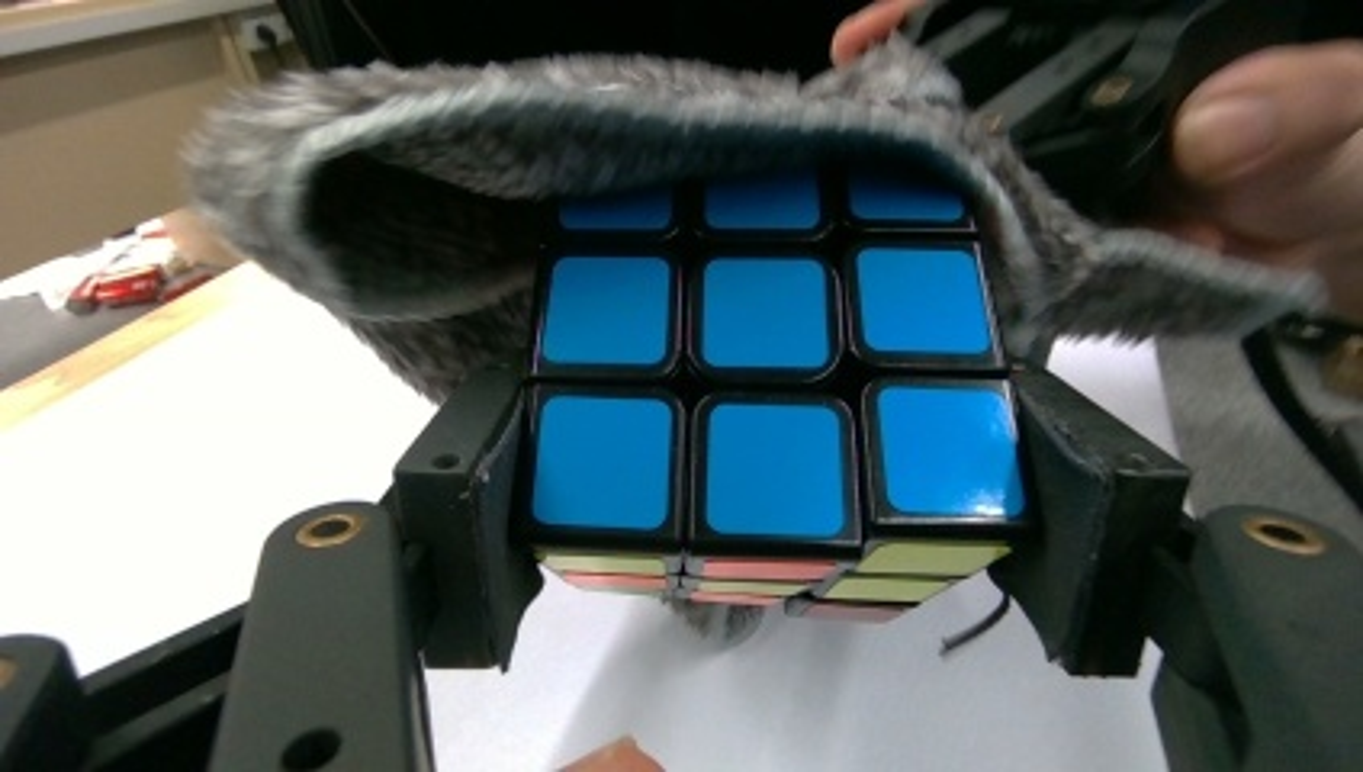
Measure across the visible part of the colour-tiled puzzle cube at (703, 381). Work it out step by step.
True span ~ 6.0 cm
Edges: (533, 368), (1013, 405)
Span in the image = sqrt((1013 - 533)**2 + (405 - 368)**2) = 481 px
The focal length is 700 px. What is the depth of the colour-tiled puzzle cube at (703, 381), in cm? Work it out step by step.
Distance from the camera = focal length * true span / span in the image = 700 * 6.0 / 481 = 8.7 cm
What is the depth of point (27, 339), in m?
1.752
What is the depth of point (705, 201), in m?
0.098
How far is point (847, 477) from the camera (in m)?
0.082
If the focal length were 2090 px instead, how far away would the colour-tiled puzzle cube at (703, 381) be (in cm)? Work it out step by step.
Distance from the camera = focal length * true span / span in the image = 2090 * 6.0 / 481 = 26.1 cm
